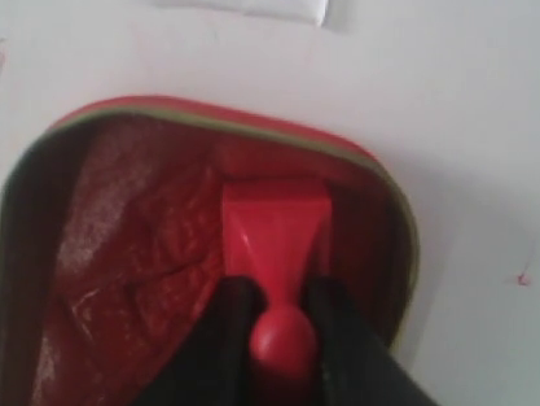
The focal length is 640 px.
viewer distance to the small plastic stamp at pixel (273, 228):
0.115 m
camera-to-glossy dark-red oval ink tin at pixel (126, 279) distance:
0.134 m
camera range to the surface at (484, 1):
0.127 m
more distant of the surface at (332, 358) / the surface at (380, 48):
the surface at (380, 48)
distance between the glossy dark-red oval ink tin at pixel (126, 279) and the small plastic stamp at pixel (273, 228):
0.038 m
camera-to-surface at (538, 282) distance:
0.148 m
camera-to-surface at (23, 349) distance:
0.136 m
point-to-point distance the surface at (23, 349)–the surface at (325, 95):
0.082 m
